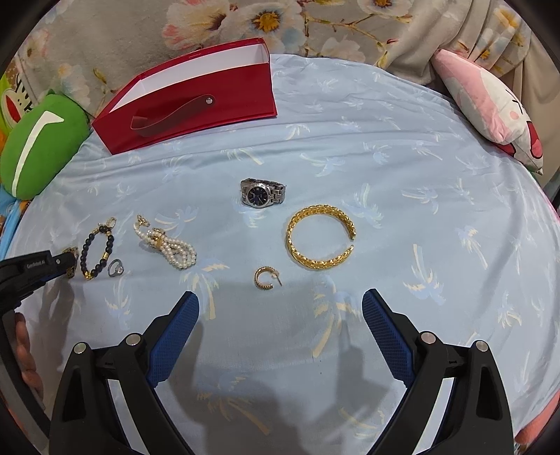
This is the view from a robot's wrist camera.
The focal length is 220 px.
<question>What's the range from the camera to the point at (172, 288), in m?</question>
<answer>0.156 m</answer>
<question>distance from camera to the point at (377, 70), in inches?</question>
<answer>16.0 in</answer>
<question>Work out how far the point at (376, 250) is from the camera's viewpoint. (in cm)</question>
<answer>16.7 cm</answer>
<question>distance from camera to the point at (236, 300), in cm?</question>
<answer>15.0 cm</answer>
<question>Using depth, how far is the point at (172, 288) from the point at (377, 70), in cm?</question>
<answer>64.0 cm</answer>
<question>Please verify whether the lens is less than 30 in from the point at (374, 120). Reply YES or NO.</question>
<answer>YES</answer>
